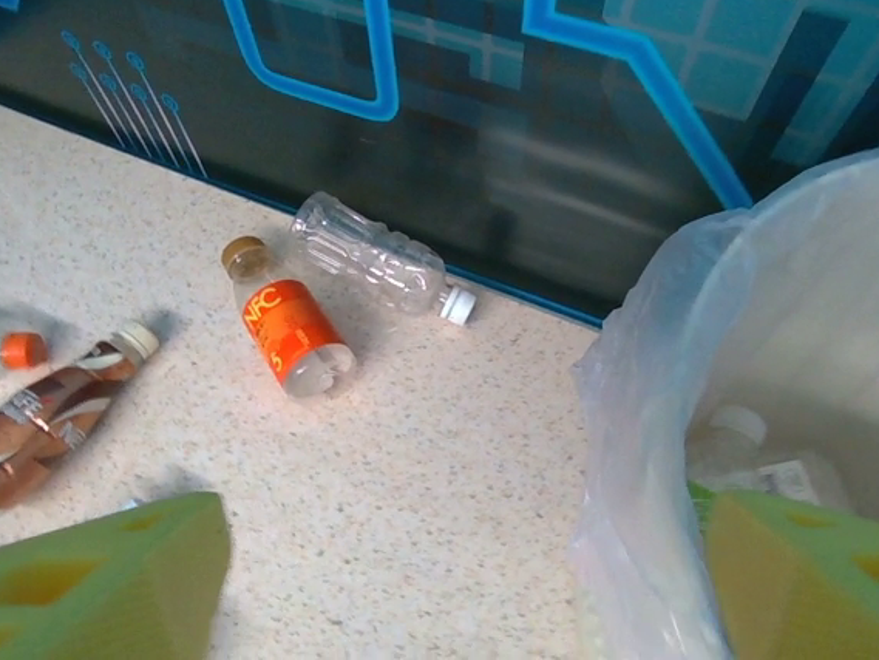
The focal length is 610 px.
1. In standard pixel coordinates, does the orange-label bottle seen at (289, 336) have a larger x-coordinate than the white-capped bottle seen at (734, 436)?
no
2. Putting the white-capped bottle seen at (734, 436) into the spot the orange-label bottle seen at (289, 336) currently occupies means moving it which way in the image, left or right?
left
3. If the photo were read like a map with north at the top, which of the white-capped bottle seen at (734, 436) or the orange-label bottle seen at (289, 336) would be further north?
the orange-label bottle
